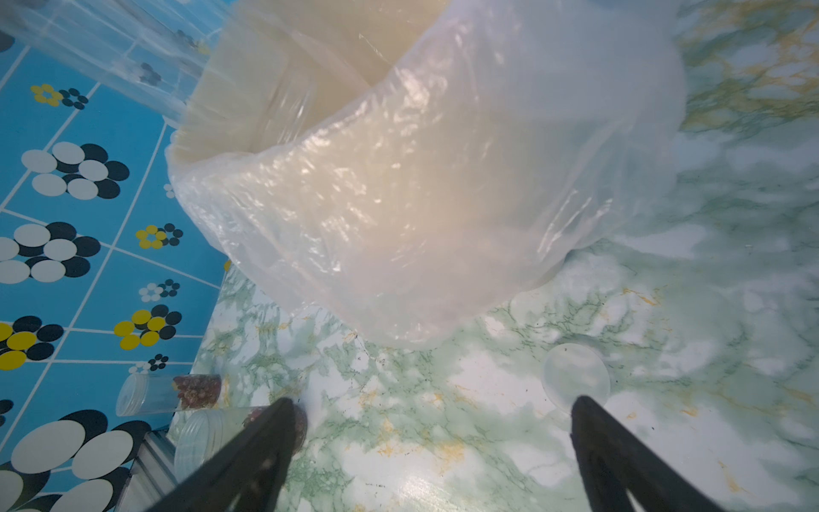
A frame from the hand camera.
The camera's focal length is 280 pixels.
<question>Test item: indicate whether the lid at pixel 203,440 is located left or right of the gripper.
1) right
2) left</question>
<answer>2</answer>
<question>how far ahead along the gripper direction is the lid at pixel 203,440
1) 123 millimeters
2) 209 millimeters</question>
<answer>1</answer>
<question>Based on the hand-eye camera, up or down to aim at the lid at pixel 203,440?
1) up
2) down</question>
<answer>2</answer>
